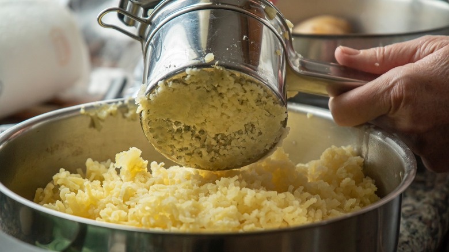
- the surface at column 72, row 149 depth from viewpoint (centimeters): 49
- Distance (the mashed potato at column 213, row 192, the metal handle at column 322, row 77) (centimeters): 9
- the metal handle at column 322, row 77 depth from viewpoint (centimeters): 45
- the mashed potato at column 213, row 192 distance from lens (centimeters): 42
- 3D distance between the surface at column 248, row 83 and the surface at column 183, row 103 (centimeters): 4
